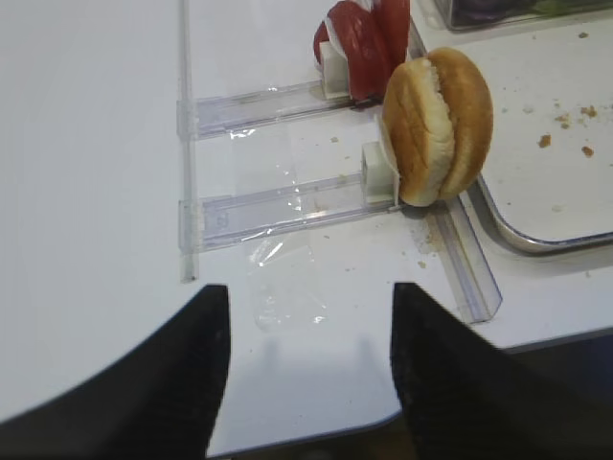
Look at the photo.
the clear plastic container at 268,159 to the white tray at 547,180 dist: 195 mm
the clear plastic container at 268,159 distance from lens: 355 mm
